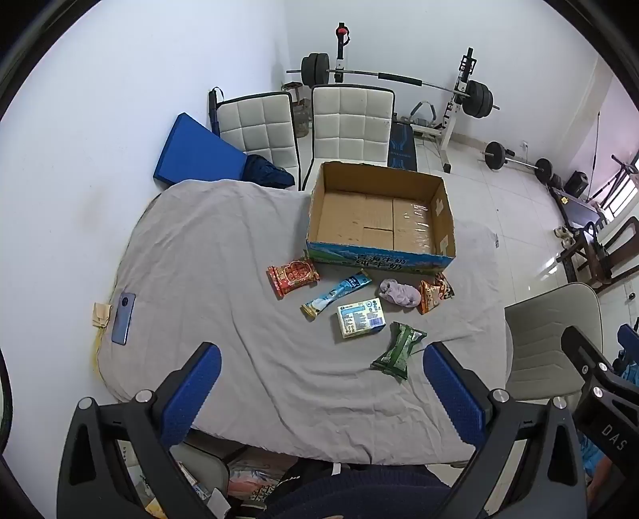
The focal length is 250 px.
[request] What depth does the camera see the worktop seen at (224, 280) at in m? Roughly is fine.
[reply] roughly 0.55 m
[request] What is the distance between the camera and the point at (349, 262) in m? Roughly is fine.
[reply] roughly 0.55 m
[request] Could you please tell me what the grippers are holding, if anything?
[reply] Nothing; they look empty.
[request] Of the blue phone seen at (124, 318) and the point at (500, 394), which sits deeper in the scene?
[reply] the blue phone seen at (124, 318)
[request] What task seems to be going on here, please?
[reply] It looks as if small packaged items are being packed into or taken out of a cardboard box on a table.
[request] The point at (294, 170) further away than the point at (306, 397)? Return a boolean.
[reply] true
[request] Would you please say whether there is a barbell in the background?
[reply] Yes, there is.
